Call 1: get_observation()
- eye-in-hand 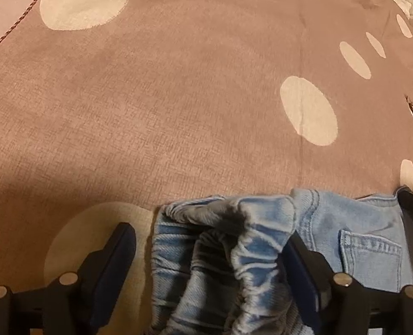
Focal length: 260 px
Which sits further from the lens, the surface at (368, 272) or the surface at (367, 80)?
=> surface at (367, 80)
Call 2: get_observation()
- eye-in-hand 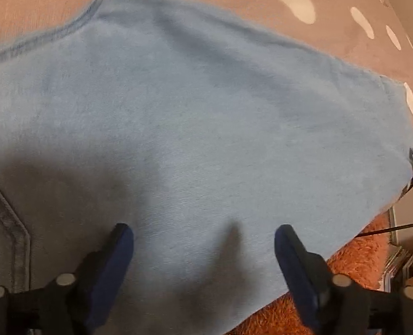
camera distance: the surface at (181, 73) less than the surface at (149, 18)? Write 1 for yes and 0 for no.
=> 0
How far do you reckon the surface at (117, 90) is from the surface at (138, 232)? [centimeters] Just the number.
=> 8.0
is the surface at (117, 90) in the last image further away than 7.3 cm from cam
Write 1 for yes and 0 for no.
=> 1
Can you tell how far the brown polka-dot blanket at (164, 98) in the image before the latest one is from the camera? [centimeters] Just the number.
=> 14.5
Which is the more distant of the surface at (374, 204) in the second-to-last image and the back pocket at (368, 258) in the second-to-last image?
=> surface at (374, 204) in the second-to-last image
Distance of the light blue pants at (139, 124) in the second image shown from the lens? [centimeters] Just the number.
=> 14.0
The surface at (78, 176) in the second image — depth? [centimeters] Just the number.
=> 11.9
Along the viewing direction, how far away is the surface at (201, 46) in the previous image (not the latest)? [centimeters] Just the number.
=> 17.4
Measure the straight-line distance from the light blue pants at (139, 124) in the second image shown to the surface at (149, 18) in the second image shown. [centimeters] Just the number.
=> 6.7
